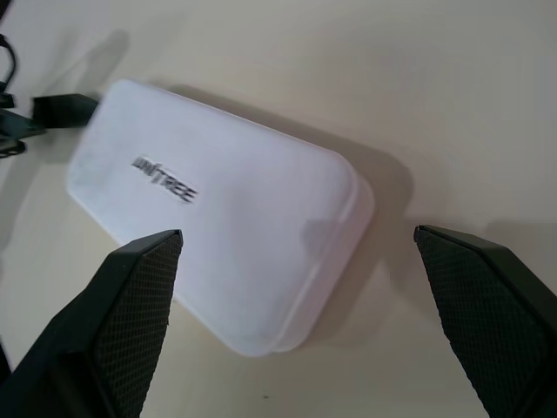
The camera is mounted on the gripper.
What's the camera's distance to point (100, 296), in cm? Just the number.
6.2
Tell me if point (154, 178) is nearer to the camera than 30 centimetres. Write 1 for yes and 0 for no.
1
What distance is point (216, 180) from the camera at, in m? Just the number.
0.151
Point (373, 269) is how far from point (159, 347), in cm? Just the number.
8.1
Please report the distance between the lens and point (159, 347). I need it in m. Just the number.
0.083
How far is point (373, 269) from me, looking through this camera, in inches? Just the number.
5.1
